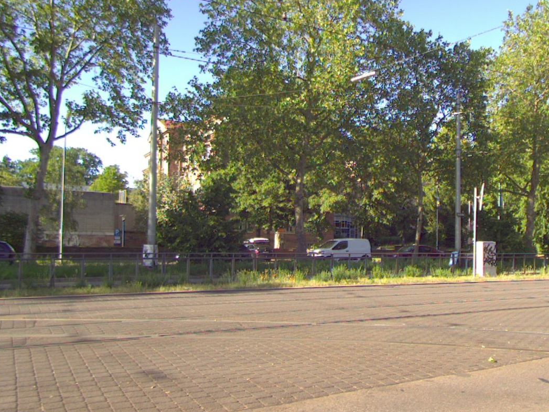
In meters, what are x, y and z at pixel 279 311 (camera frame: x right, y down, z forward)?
(0.09, 1.84, 9.34)

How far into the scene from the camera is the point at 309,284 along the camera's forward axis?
14598 mm

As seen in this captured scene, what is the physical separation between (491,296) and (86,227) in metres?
54.5

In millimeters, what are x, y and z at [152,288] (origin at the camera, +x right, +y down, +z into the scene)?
(-2989, 1959, 12841)

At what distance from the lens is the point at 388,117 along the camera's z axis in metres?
36.6

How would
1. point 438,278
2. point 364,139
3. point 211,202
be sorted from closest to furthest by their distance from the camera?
point 438,278 → point 211,202 → point 364,139

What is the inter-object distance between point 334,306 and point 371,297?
1735 millimetres

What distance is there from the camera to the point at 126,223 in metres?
67.4

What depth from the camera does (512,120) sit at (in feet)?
126

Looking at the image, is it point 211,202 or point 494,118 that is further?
point 494,118

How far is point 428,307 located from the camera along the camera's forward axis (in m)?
10.2

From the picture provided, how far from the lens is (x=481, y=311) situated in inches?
382

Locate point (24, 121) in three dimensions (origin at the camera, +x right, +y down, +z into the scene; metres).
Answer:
(-11.27, -3.65, 24.15)

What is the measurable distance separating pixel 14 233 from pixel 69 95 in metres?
12.2

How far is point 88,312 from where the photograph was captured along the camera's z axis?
9.13m

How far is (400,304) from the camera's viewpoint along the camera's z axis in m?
10.5

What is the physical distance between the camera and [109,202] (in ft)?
200

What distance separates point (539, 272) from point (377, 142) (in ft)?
59.8

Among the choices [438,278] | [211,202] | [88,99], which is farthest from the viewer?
[88,99]

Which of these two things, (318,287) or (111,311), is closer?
(111,311)

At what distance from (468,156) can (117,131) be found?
2251cm

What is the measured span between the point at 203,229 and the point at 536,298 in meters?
15.3

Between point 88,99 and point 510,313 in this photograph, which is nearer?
point 510,313
